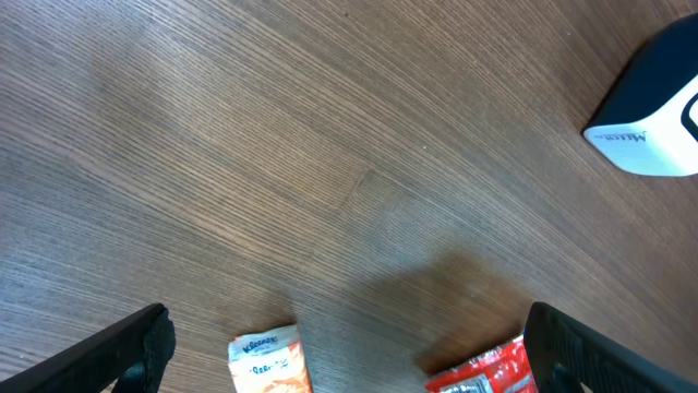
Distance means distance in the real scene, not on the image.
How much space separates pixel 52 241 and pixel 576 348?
0.892 feet

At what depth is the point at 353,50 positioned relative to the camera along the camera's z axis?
0.239 meters

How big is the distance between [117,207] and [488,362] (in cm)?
33.6

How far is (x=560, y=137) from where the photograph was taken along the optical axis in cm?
30.6

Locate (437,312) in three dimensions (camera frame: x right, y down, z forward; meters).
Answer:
(0.078, 0.103, 0.317)

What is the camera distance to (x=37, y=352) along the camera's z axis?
0.230m

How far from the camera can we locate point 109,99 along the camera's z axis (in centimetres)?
20.6

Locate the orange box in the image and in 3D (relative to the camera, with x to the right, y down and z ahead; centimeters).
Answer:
(267, 360), at (-5.9, 11.5, 24.9)

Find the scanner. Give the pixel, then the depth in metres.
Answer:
(654, 120), 0.259 metres

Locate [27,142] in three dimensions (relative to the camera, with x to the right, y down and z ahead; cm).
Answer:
(-18.5, -3.1, 20.0)

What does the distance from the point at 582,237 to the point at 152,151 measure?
0.380 meters

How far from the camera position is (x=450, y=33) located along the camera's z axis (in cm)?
25.5

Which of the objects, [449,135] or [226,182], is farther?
[449,135]

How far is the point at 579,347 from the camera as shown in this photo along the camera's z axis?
7.3 centimetres

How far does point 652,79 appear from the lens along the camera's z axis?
27.4cm

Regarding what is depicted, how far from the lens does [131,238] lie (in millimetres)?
228

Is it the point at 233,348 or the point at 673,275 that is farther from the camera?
the point at 673,275

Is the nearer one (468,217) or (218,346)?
(218,346)

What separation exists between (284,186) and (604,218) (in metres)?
0.316
